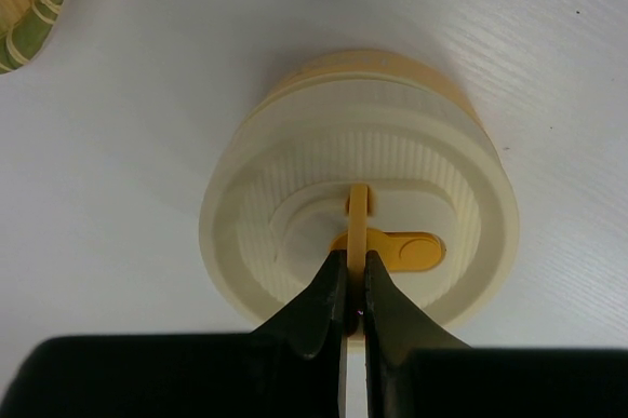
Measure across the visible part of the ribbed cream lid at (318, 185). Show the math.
Physical size ≈ 10.1 cm
Opposite edges: (208, 183), (511, 189)
Size in pixels = √((511 - 208)² + (189 - 183)²) = 303 px
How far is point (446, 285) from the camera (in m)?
0.164
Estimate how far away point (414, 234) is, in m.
0.148
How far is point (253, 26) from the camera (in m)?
0.178
